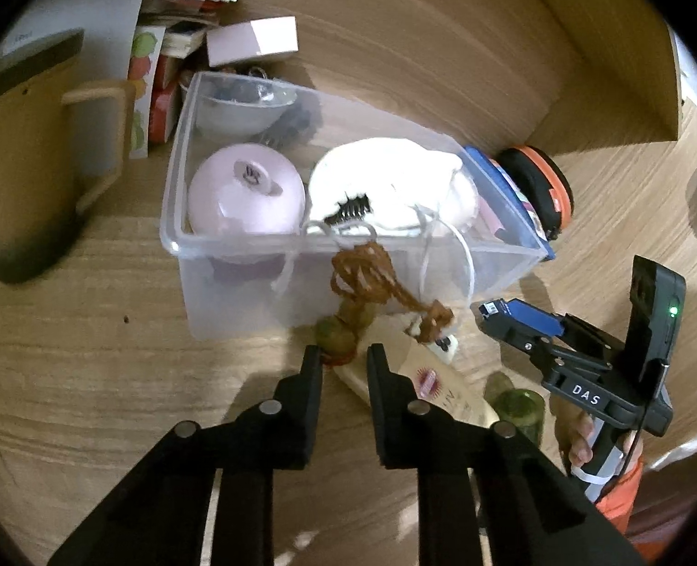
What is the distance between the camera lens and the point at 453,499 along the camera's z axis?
0.142ft

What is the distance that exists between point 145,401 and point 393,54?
37.2 cm

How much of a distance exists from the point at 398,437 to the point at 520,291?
305 mm

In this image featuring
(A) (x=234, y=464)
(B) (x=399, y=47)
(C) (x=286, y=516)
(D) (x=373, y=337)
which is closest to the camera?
(A) (x=234, y=464)

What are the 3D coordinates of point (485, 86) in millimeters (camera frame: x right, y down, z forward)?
(194, -278, 295)

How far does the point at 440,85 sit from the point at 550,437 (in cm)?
41.7

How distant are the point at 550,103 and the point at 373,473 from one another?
566 millimetres

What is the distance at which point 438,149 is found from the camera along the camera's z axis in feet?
0.875

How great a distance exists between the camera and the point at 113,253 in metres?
0.117

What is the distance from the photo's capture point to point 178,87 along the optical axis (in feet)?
0.483

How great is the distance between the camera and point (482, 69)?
0.885 ft

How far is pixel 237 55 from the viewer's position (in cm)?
15.1

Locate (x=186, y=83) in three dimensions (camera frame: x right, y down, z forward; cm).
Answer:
(-12.3, -15.2, 15.0)

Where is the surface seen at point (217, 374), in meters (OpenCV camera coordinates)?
(-0.060, 0.042, 0.114)

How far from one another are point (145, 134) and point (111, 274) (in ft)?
0.362

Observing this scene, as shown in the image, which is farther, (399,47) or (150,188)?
(399,47)

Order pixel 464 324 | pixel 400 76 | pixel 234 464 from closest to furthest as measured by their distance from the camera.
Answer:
pixel 234 464, pixel 464 324, pixel 400 76

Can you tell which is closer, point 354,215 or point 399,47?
point 354,215

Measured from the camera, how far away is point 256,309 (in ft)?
0.364

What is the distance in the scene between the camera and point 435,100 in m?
0.307

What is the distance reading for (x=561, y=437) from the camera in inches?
7.57

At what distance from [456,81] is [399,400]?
0.386 m

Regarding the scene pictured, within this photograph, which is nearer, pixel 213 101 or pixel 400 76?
pixel 213 101
